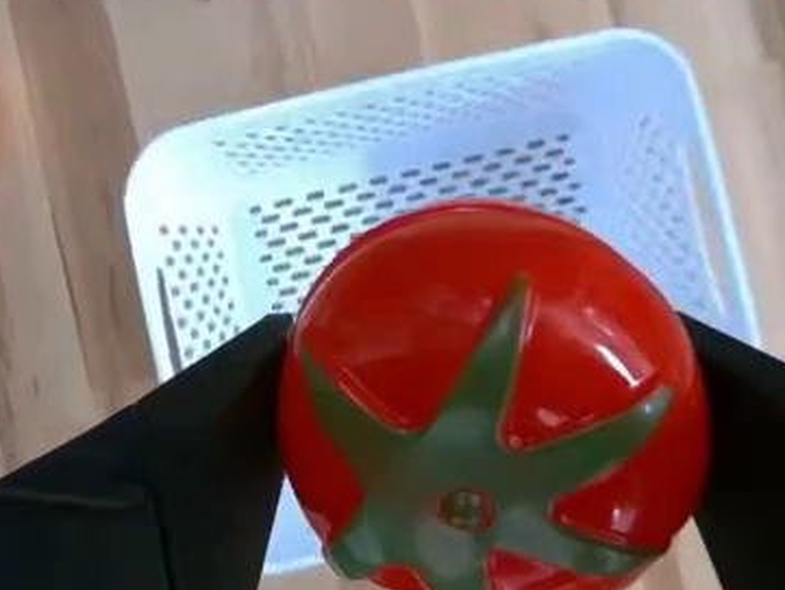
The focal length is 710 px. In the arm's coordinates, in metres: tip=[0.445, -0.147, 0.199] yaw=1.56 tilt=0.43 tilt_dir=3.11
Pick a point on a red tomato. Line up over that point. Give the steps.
Red tomato: pixel (492, 408)
Where the gripper would land: (484, 344)
Offset right in the image ~ -0.003 m
Offset up in the image ~ -0.003 m
Image right, in the arm's axes = (cos(yaw), sin(yaw)) = (cos(1.56), sin(1.56)) = (0.011, 1.000)
Image up, in the arm's axes = (-sin(yaw), cos(yaw)) = (-1.000, 0.011)
Move = offset right * image right + offset up * image up = -0.003 * (0.011, 1.000) + (-0.003) * (-1.000, 0.011) = (0.003, -0.003) m
New position = tip + move = (0.445, -0.147) + (0.003, -0.003) = (0.448, -0.150) m
Length of the move = sqrt(0.003**2 + (-0.003)**2) = 0.004 m
Lined up already (within 0.02 m)? 0.004 < 0.02, so yes
